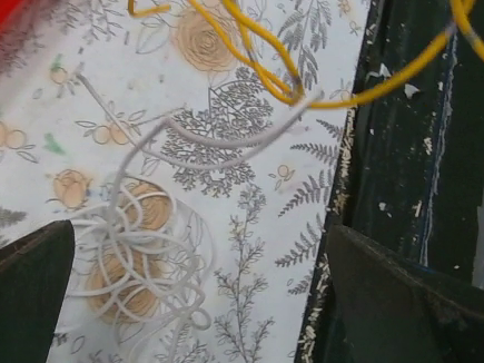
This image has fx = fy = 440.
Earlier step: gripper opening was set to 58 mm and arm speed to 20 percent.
(1) side-to-side offset of the floral cloth at [303, 12] from fingertips
[inches]
Solution: It comes to 2.5 inches right.
(2) Camera view: the white coil at [141, 267] left or right of the gripper?
Solution: Left, judging by the image.
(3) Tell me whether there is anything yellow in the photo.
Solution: Yes, there is a yellow cord in the photo.
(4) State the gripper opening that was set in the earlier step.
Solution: The gripper opening was set to 58 mm.
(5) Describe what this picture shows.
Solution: A close view between two dark gripper fingers shows white and yellow cords over a white cloth with a plant pattern, beside a dark surface.
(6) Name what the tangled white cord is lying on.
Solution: The patterned white cloth.
